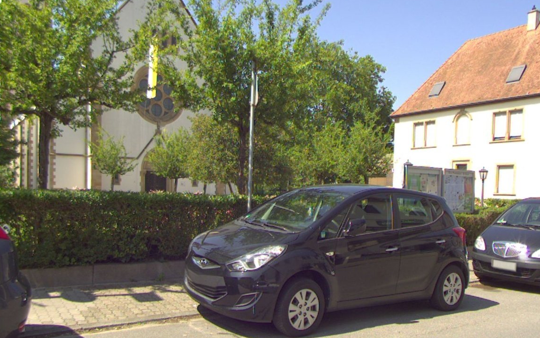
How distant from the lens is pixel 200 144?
61.4ft

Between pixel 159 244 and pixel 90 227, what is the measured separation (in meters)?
1.19

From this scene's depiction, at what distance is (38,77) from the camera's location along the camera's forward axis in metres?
5.93

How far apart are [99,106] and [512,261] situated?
7359 mm

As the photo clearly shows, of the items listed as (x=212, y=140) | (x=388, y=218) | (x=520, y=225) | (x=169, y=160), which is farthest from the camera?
(x=169, y=160)

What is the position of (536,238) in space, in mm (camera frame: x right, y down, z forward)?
(4456, 1137, 8035)

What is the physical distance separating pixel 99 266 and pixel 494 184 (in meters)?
31.4

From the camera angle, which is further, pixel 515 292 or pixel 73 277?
pixel 515 292

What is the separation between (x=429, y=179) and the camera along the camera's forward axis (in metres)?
11.6

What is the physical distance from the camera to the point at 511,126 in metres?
31.9

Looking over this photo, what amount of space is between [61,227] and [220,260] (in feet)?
9.32

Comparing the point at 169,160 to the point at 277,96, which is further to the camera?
the point at 169,160

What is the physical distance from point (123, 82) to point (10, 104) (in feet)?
6.09

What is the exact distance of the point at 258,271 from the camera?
4.62 meters

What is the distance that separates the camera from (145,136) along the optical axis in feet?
126

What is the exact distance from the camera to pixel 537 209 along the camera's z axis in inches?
392

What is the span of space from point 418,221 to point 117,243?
421cm

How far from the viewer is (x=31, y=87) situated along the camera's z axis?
6.08 metres

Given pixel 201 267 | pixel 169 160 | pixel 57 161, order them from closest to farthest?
pixel 201 267 → pixel 169 160 → pixel 57 161

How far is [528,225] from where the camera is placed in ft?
28.1

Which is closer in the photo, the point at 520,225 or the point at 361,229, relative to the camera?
the point at 361,229

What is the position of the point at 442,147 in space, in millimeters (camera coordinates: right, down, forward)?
(12765, -1507, 35687)

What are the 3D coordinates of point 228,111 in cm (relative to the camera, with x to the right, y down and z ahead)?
(-83, -107, 918)
